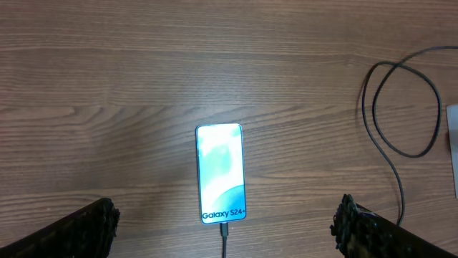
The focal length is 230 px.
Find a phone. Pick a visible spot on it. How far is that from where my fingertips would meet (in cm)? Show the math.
Where the fingertips would meet: at (227, 211), depth ≈ 9.5 cm
Phone: at (218, 137), depth ≈ 37.9 cm
Ahead = object depth − fingertip depth = 37.9 − 9.5 = 28.4 cm
Right of the fingertips ≈ -1.7 cm
Down from the fingertips ≈ -2.1 cm
Distance = √(ahead² + right² + down²) = √(28.4² + (-1.7)² + (-2.1)²) = 28.5 cm
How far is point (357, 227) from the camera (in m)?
0.08
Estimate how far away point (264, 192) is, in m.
0.40
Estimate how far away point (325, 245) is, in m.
0.42
